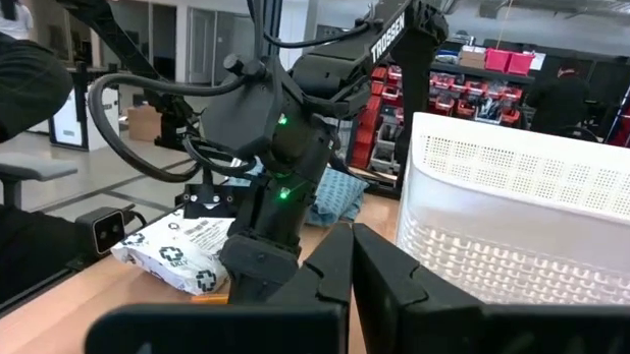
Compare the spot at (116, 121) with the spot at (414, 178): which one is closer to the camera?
spot at (414, 178)
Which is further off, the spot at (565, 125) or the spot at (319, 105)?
spot at (565, 125)
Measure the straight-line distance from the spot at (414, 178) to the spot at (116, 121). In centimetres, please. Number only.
313
